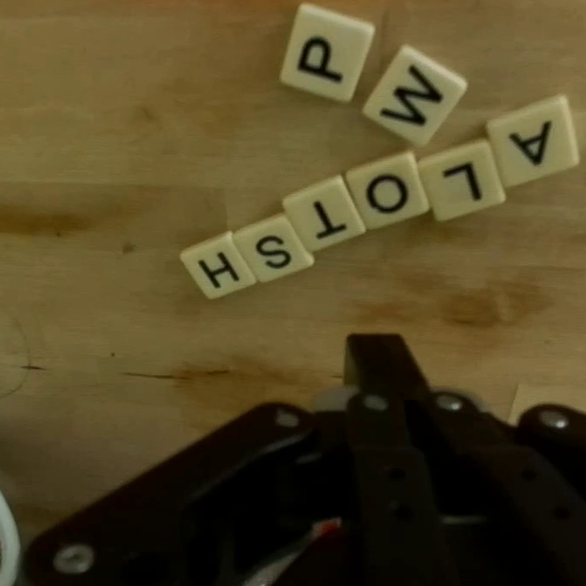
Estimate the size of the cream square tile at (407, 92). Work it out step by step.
Real span ≈ 1.9 cm
Edges: (382, 76), (446, 116)
Apparent span = √((446 - 382)² + (116 - 76)²) = 75 px
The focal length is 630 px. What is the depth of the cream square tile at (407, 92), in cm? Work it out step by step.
Distance = focal length × real span / apparent span = 630 × 1.9 / 75 = 16.0 cm
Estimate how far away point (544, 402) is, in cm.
21.7
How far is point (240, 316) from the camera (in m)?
0.213
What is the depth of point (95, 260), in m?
0.208
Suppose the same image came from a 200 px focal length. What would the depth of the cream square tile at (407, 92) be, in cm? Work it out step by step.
Distance = focal length × real span / apparent span = 200 × 1.9 / 75 = 5.1 cm
